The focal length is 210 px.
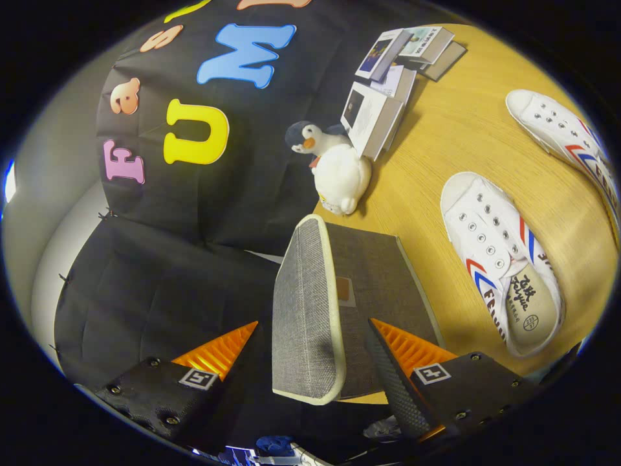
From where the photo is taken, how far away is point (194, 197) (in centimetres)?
93.5

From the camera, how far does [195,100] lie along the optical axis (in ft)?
1.865

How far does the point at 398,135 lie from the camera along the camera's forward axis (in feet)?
1.291

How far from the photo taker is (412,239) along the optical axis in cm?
33.8

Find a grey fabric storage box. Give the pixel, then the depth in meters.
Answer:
(386, 271), 0.262 meters

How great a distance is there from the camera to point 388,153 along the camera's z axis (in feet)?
1.408

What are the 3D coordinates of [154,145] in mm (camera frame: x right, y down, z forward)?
(-705, -462, 688)

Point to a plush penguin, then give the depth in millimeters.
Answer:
(336,168), 465 millimeters

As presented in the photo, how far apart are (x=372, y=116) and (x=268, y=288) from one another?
976mm

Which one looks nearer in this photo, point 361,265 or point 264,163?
point 361,265

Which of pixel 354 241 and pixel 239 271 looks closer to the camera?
pixel 354 241

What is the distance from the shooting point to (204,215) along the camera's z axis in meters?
1.033

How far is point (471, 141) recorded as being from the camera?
21.4 cm

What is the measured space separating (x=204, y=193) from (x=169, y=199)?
8.97 inches

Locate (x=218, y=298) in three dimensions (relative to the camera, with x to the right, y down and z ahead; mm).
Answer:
(-435, 349, 896)

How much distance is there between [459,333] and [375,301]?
137 mm

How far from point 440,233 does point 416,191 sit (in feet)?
0.356

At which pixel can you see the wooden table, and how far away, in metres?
(461, 130), 0.229 metres

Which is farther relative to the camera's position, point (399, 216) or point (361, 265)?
point (399, 216)

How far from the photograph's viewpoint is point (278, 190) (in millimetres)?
942
